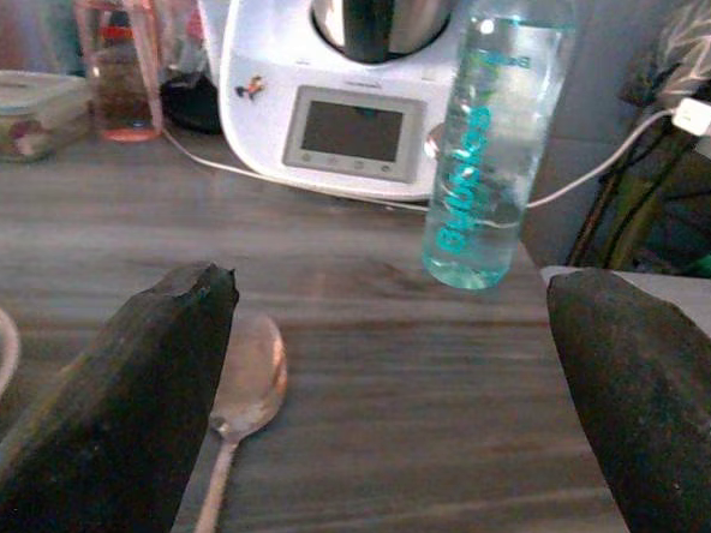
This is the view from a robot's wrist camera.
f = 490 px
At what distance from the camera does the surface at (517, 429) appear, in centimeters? 24.7 centimetres
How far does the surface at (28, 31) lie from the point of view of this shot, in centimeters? 61.6 centimetres
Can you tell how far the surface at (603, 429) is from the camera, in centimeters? 7.8 centimetres
